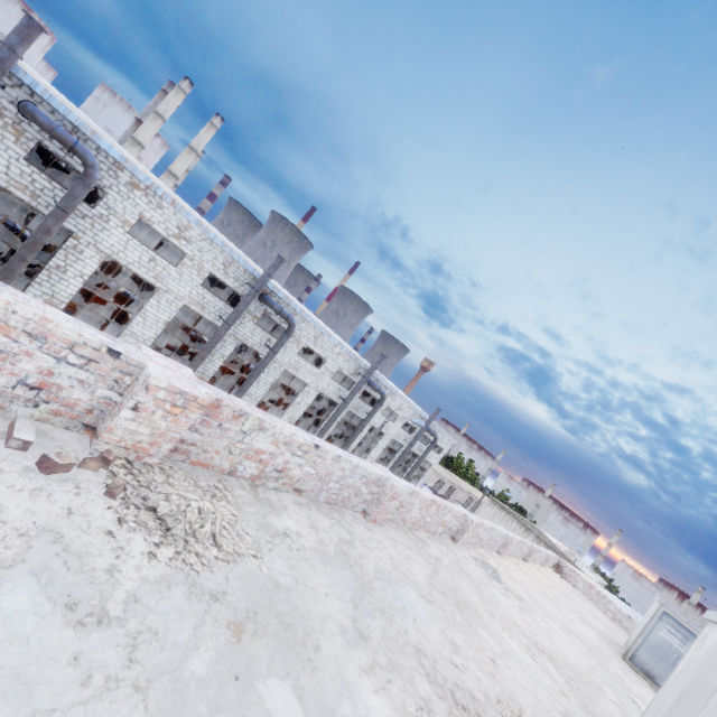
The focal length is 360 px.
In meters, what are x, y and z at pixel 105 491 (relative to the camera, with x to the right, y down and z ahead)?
(-1.90, 1.00, 2.70)

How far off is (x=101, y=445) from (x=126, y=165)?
1965 centimetres

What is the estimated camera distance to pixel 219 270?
22141 millimetres

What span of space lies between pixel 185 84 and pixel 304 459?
84090 mm

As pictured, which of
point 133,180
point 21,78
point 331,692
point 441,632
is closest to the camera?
point 331,692

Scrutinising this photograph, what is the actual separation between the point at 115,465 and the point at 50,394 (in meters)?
0.76

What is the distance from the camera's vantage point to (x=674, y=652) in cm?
1104

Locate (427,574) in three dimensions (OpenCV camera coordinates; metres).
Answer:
(1.16, 3.62, 6.02)

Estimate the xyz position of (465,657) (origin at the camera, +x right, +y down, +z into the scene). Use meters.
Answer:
(1.31, 3.67, 4.40)

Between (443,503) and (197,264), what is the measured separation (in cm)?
1953

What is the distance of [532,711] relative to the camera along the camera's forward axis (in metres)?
4.37

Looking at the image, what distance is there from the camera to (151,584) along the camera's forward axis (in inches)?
91.5

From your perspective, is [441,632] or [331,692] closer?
[331,692]

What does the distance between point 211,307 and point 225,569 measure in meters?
22.2

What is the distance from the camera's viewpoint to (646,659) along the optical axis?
444 inches

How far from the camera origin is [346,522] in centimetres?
554

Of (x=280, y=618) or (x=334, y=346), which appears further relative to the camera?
(x=334, y=346)

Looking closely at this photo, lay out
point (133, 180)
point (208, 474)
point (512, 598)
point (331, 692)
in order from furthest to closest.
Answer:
point (133, 180) > point (512, 598) > point (208, 474) > point (331, 692)

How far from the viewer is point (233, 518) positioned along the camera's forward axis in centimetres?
357

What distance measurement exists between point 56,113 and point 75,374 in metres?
19.7

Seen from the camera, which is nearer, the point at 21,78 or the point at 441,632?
the point at 441,632

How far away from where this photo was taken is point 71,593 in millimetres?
1944

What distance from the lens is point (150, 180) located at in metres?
18.2
